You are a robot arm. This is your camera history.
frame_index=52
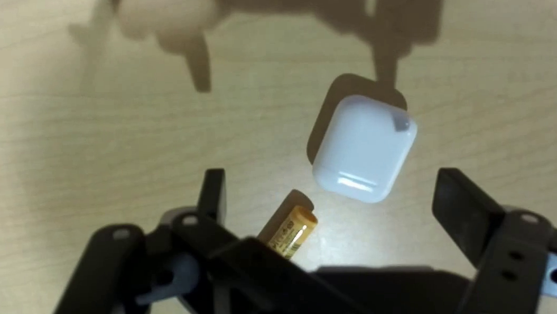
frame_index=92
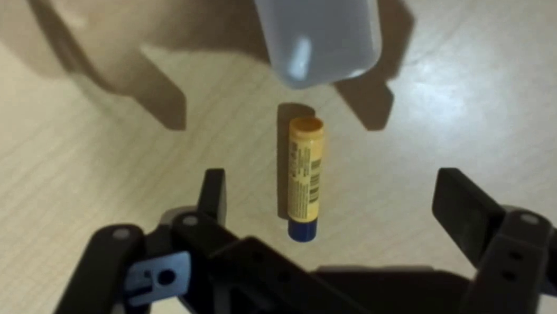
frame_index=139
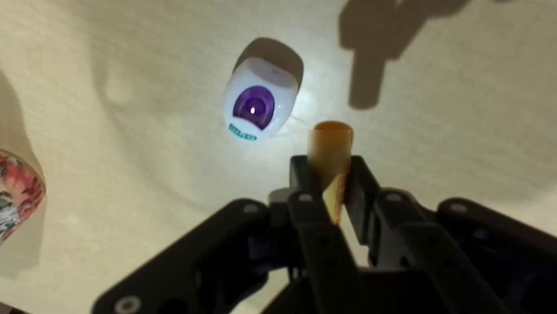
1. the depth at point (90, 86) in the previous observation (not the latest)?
17.6 cm
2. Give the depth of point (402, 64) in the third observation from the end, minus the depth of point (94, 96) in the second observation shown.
3.3 cm
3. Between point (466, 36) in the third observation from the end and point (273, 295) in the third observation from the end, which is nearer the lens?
point (273, 295) in the third observation from the end
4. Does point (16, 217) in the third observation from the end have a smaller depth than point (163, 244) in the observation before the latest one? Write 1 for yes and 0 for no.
0
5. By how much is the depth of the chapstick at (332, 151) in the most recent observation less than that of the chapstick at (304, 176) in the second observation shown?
3.4 cm
